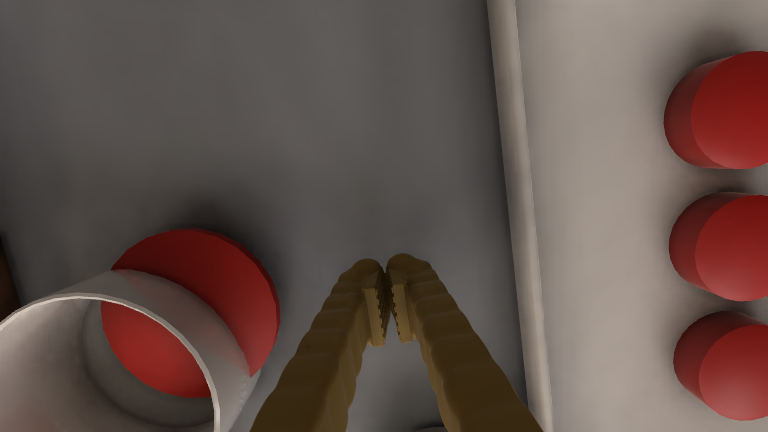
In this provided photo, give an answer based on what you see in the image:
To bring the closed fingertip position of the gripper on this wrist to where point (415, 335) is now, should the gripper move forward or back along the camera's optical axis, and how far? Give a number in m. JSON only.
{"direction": "back", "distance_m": 0.034}

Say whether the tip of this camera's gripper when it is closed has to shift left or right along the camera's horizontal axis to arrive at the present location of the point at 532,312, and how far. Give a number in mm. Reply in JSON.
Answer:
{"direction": "right", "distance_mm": 88}

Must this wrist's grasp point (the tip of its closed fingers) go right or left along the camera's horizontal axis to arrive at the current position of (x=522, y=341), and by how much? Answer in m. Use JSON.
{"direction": "right", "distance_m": 0.093}

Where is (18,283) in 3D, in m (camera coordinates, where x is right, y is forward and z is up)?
(-0.255, 0.267, -0.047)

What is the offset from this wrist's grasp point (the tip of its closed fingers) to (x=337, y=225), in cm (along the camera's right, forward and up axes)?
(-3.4, 3.0, 3.9)

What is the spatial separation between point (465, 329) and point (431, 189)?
0.430ft

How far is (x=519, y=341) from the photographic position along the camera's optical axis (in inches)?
10.67

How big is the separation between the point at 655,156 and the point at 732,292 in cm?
9.4

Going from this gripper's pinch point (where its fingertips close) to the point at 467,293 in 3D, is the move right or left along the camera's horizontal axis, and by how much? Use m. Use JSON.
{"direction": "right", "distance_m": 0.056}

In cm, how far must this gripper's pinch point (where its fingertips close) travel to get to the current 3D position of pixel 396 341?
6.1

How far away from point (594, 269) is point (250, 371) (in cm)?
23.4

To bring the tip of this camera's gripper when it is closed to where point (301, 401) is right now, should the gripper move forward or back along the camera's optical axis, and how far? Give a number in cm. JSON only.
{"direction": "back", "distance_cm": 12.1}

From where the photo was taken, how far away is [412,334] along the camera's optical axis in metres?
0.196

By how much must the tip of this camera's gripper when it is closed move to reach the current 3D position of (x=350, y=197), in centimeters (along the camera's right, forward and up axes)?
(-2.5, 2.7, 5.8)

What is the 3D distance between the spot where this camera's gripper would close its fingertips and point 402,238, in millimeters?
44

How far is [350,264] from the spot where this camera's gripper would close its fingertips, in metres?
0.044

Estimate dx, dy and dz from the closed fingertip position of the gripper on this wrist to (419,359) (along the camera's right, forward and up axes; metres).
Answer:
(0.023, 0.044, -0.057)

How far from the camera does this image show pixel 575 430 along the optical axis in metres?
0.275

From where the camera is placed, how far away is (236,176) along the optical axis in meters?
0.255

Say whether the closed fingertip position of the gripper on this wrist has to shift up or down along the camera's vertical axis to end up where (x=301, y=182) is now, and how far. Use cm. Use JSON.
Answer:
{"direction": "up", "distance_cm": 6.8}
